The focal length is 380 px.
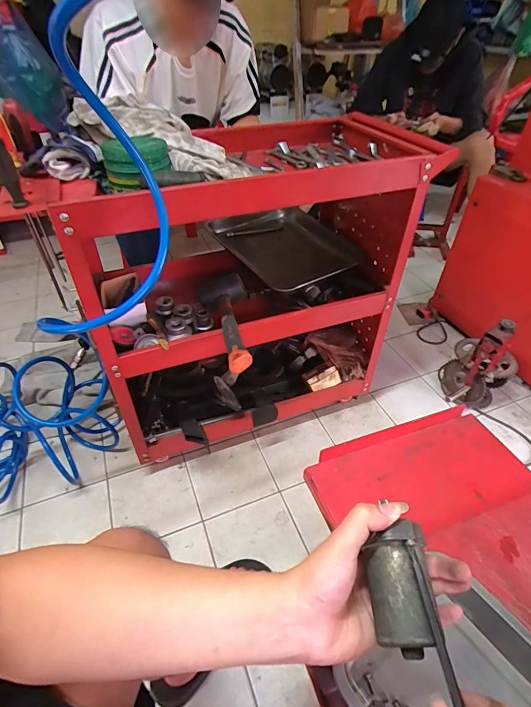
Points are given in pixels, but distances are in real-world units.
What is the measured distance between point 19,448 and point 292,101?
7.530ft

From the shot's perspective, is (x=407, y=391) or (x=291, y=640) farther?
(x=407, y=391)

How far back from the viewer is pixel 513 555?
53.8 centimetres

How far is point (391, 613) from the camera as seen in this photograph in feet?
0.940

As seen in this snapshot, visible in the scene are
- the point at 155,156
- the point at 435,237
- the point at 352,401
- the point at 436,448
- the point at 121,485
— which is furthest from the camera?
the point at 435,237

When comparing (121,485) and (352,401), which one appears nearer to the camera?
(121,485)

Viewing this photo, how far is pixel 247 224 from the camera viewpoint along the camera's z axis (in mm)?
1142

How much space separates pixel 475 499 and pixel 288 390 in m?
0.558

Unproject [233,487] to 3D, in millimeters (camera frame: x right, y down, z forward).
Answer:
(-81, 340, 968)

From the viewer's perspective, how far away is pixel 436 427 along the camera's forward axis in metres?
0.717

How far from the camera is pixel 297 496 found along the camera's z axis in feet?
3.114

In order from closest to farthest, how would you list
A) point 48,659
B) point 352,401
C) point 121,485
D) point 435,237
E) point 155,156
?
point 48,659 < point 155,156 < point 121,485 < point 352,401 < point 435,237

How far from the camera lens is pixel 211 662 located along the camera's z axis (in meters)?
0.279

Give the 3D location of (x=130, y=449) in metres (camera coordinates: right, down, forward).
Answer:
(-0.371, 0.264, 1.049)

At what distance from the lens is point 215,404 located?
40.39 inches

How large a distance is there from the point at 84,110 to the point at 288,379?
2.461 feet

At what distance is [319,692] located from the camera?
418 millimetres

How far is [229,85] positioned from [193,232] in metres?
0.849

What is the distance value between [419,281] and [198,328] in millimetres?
1227

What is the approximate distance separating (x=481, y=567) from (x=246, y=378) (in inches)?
28.62

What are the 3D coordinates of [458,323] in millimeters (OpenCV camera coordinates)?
(716, -111, 1413)

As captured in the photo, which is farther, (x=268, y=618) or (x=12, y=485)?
(x=12, y=485)

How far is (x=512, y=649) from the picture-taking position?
452 millimetres
